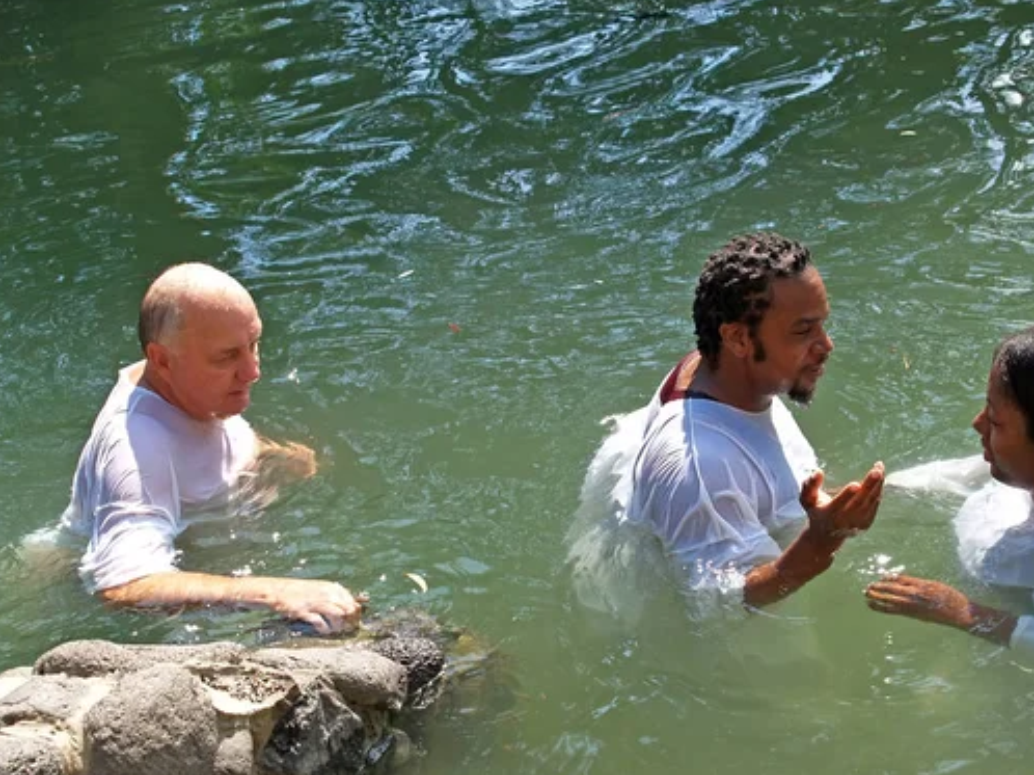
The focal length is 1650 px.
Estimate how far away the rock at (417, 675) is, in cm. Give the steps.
Opposite edges: (388, 634), (424, 704)
Physical size: about 25.6 cm
Apparent size = sqrt((424 - 388)^2 + (704 - 634)^2) = 79 px
Depth = focal length * physical size / apparent size = 1650 * 25.6 / 79 = 534.7 cm
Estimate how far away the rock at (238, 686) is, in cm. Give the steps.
Opposite edges: (206, 691), (298, 687)
Physical size: about 26.1 cm
Apparent size = sqrt((298 - 206)^2 + (691 - 687)^2) = 92 px
Depth = focal length * physical size / apparent size = 1650 * 26.1 / 92 = 468.1 cm
